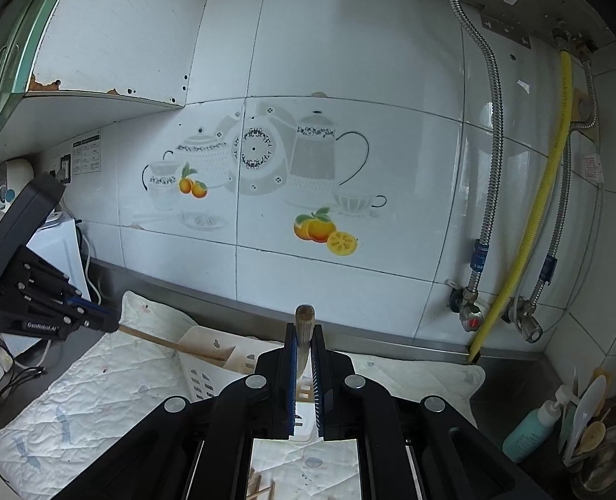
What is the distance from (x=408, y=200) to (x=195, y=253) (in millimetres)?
383

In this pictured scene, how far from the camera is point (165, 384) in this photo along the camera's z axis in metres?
0.363

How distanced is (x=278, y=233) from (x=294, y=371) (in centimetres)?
33.7

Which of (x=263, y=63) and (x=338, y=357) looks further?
(x=263, y=63)

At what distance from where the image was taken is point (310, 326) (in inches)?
4.41

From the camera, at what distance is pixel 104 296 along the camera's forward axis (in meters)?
0.566

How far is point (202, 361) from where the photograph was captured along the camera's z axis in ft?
0.893

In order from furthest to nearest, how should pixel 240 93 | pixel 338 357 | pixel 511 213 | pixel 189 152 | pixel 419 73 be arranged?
pixel 189 152, pixel 240 93, pixel 511 213, pixel 419 73, pixel 338 357

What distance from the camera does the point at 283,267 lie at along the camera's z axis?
1.406ft

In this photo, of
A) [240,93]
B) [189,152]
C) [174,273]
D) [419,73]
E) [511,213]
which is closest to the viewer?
[419,73]

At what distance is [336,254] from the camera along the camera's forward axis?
1.315 ft

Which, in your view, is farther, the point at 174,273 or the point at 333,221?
the point at 174,273

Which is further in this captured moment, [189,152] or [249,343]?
[189,152]

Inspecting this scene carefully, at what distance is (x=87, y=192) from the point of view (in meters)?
0.497

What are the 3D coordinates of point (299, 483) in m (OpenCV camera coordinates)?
(-0.008, 0.307, 0.239)

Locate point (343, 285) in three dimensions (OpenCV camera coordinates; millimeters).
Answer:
(58, 56, 413)

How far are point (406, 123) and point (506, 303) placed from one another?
33.4 cm

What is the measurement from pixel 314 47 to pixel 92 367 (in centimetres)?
69.3

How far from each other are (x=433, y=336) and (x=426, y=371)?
0.205ft

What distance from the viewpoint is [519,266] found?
297 millimetres

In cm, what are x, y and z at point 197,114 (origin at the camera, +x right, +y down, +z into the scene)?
(-18.9, -23.9, 38.0)

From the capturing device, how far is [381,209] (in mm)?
365

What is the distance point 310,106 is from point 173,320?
1.564ft
